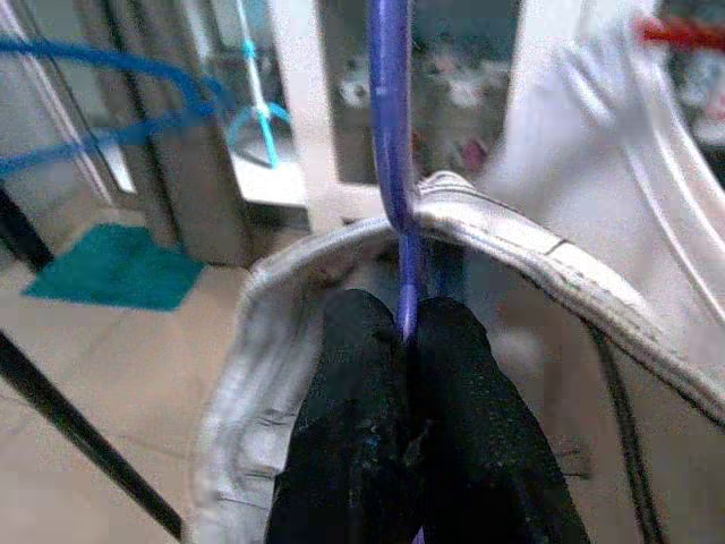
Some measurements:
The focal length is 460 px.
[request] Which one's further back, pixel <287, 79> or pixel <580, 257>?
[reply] pixel <287, 79>
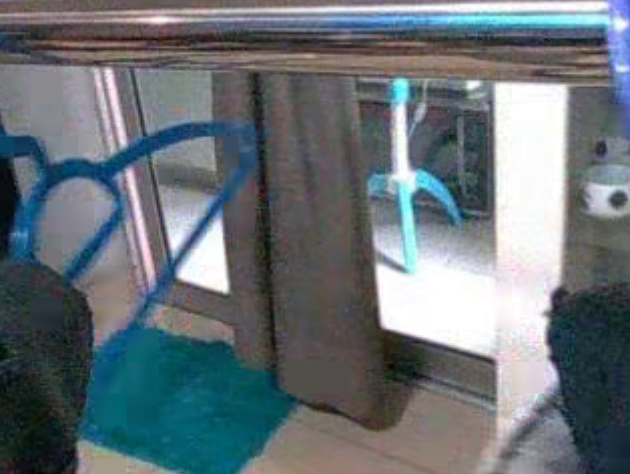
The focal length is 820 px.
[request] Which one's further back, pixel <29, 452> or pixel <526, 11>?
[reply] pixel <526, 11>
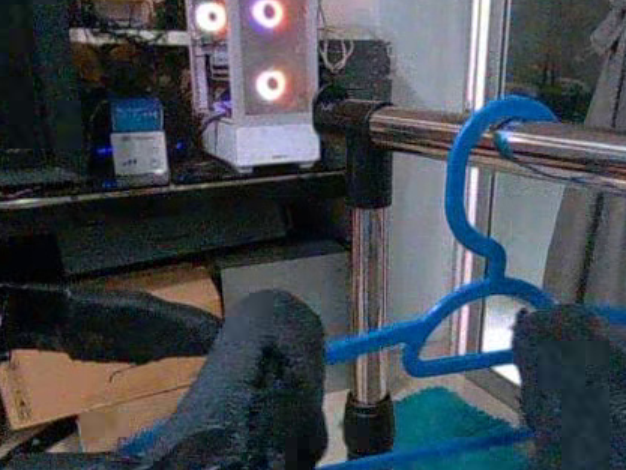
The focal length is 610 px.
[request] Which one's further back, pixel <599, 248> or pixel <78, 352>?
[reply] pixel <599, 248>
